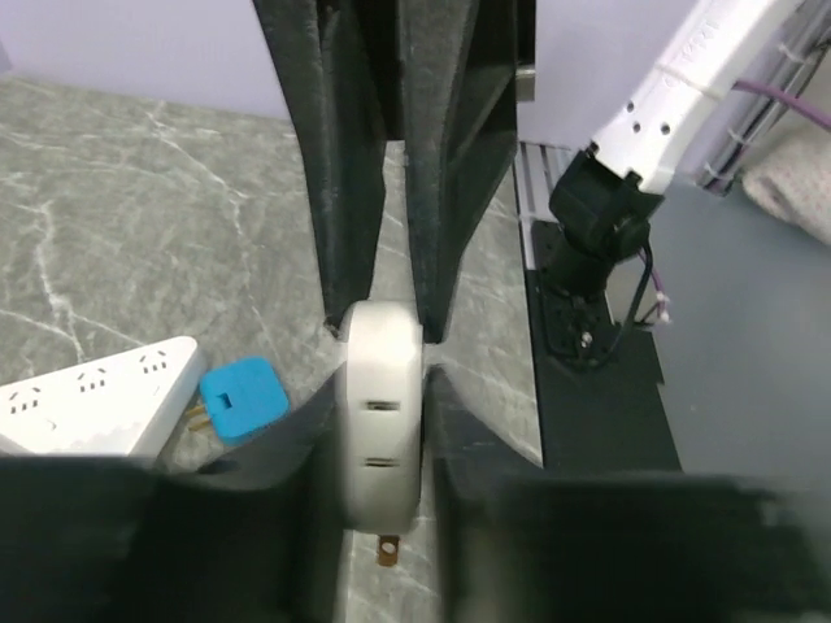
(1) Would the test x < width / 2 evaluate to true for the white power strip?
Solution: yes
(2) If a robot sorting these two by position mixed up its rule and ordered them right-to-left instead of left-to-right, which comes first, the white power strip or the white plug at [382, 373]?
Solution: the white plug
